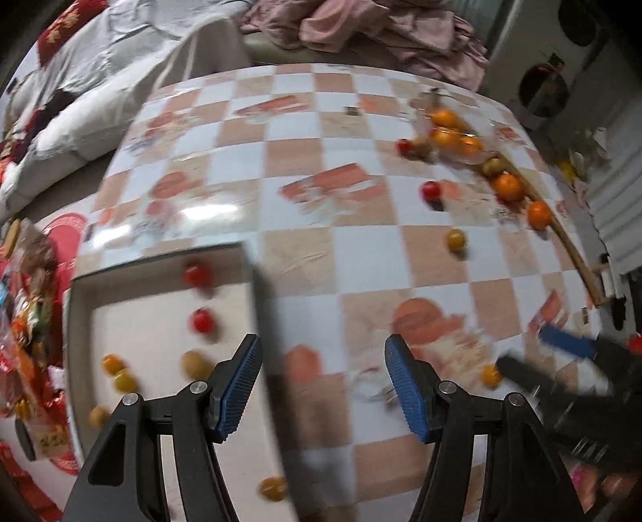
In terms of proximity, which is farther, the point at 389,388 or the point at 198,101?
the point at 198,101

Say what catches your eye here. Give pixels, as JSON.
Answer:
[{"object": "shallow white cardboard tray", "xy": [80, 321]}]

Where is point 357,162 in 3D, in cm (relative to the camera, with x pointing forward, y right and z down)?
(25.5, 3.8, -12.5)

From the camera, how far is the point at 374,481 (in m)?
0.151

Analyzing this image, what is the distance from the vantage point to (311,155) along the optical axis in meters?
0.254

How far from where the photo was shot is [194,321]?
17.0 centimetres

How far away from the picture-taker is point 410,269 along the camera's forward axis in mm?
215

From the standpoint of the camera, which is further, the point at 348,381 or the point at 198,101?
the point at 198,101

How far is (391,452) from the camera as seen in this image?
6.32 inches

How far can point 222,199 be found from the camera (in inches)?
9.03

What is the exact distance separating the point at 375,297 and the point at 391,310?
18 millimetres

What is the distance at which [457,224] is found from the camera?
237 millimetres

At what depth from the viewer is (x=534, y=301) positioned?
212mm

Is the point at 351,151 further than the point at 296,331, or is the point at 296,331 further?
the point at 351,151

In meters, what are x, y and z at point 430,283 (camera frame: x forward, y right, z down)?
(0.212, 0.098, 0.008)

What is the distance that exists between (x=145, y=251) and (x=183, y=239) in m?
0.047

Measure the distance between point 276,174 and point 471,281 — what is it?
22.8 centimetres

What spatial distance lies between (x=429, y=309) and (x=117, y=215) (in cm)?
36.1
